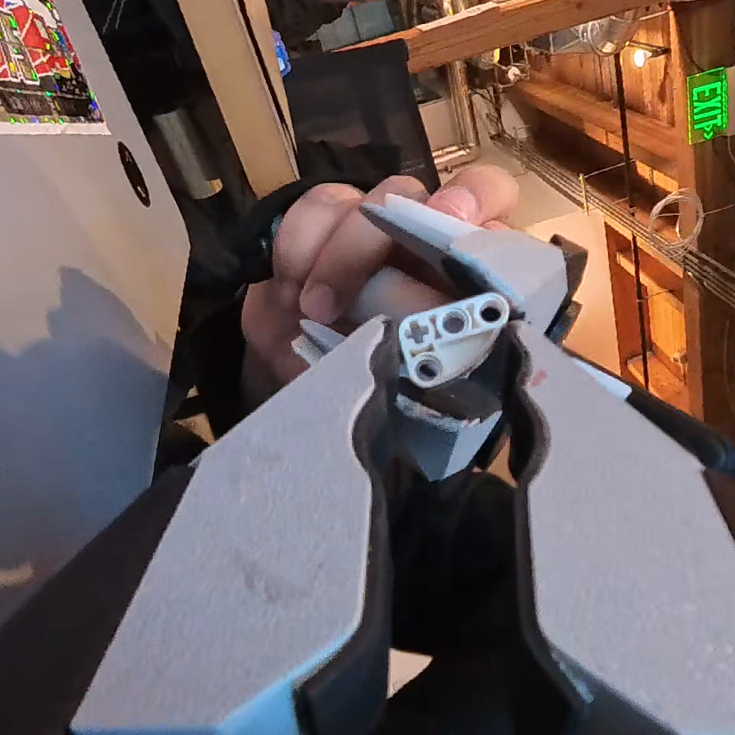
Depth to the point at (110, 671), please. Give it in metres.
Looks like 0.071 m.
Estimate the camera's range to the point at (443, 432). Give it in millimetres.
Around 174 mm.
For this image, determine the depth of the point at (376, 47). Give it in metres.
I'd estimate 1.307 m.
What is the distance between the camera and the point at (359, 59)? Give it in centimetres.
It's roughly 129.8 cm from the lens.
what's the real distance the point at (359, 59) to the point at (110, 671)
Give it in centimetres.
They're about 135.0 cm apart.
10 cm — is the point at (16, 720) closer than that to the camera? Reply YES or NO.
YES.
